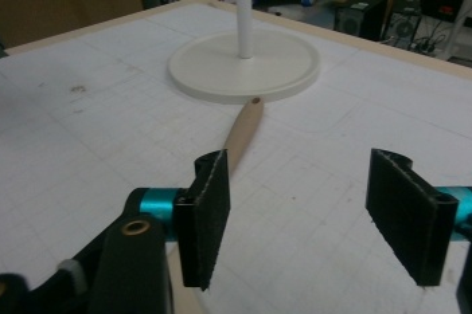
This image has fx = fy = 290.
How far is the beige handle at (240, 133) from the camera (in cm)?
29.0
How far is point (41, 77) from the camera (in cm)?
39.1
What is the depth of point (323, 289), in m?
0.18
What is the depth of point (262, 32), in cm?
47.0
